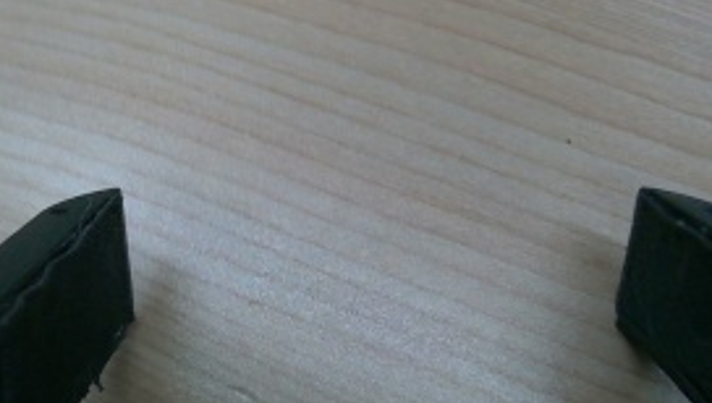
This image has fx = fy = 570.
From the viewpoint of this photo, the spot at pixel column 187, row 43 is 0.123 m away.
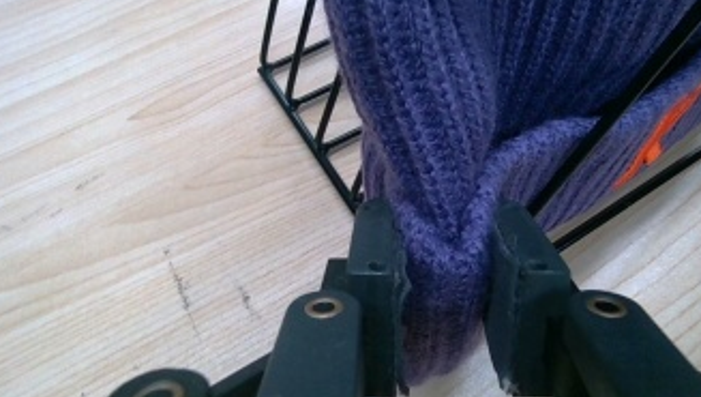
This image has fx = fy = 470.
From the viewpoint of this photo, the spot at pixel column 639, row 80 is 0.115 m away.
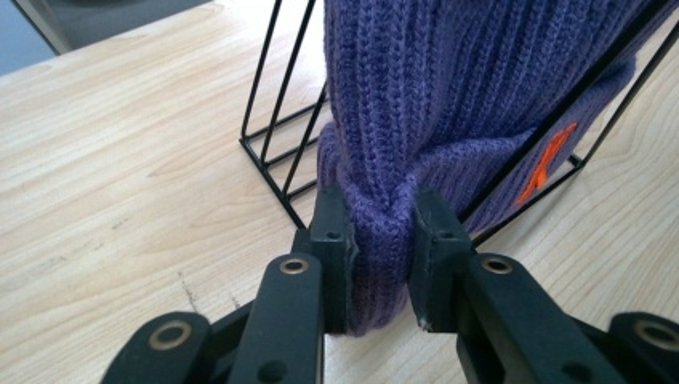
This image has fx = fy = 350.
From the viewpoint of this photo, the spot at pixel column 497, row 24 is 0.090 m away.
